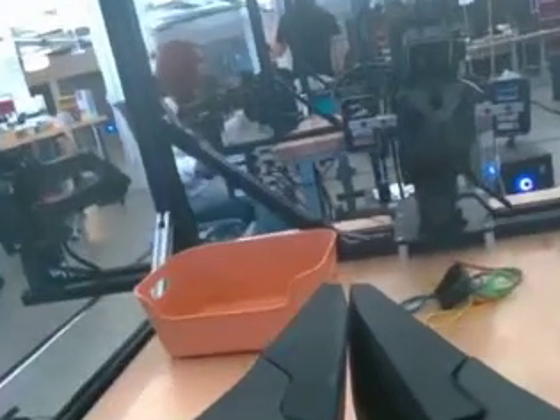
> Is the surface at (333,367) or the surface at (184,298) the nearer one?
Between the surface at (333,367) and the surface at (184,298), the one that comes first in depth is the surface at (333,367).
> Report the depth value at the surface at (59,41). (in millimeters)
The surface at (59,41) appears at a camera distance of 4972 millimetres.
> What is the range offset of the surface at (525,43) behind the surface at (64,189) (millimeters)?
Compared with the surface at (64,189), the surface at (525,43) is farther from the lens by 3340 millimetres.
